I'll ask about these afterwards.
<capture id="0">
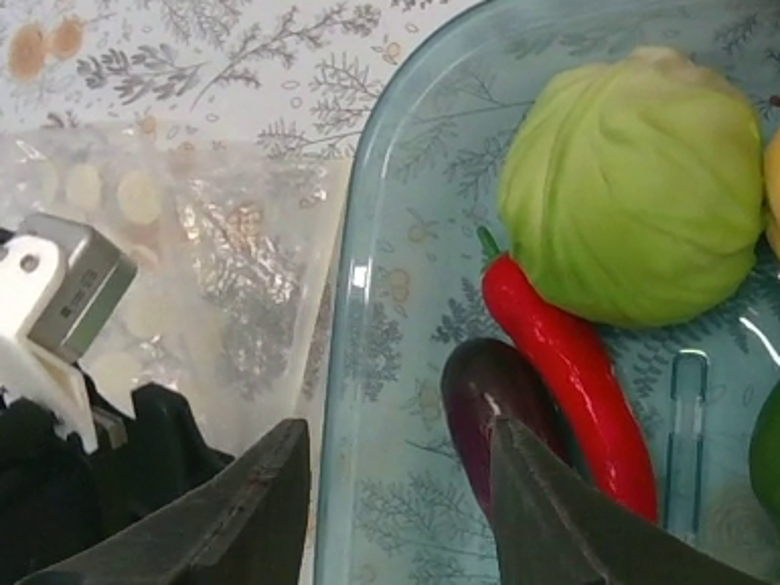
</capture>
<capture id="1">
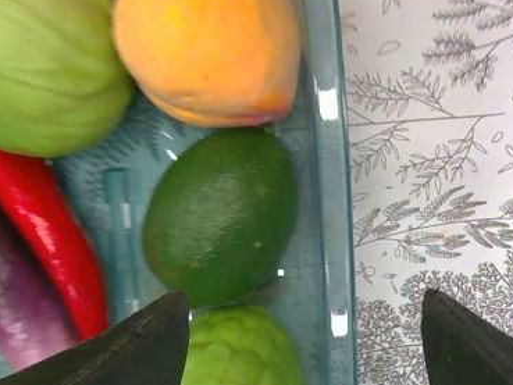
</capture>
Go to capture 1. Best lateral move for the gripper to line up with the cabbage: left.
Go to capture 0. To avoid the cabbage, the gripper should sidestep left.
